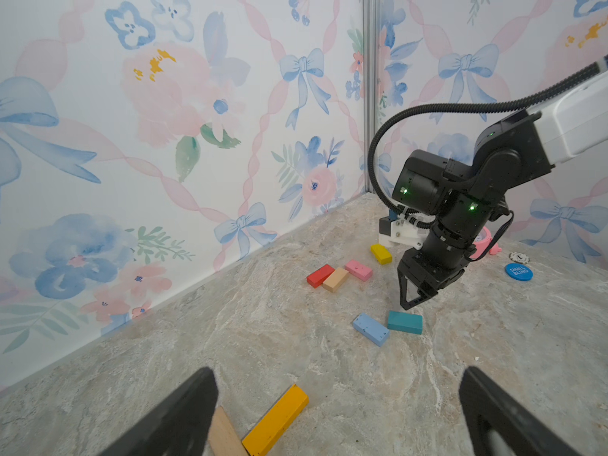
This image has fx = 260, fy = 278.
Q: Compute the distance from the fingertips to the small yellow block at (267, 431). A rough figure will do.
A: About 32 centimetres.
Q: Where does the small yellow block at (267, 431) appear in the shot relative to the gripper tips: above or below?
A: Below.
